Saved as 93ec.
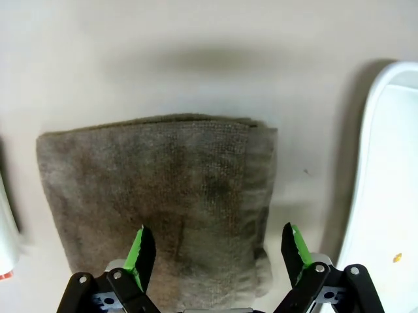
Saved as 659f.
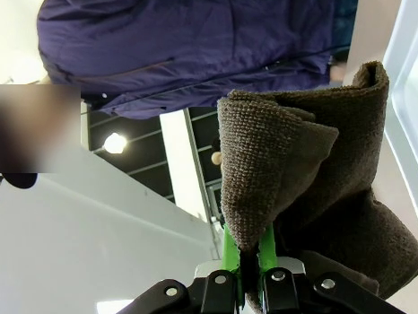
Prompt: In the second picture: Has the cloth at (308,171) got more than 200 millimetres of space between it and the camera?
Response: No.

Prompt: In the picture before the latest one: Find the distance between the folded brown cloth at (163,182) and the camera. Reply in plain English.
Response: The range from the camera to the folded brown cloth at (163,182) is 143 millimetres.

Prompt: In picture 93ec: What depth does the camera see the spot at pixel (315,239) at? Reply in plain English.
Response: The spot at pixel (315,239) appears at a camera distance of 151 millimetres.

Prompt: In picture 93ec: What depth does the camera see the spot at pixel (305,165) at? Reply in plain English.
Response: The spot at pixel (305,165) is at a depth of 137 millimetres.

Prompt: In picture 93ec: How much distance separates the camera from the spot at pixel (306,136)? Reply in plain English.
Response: Measured from the camera, the spot at pixel (306,136) is 132 millimetres away.

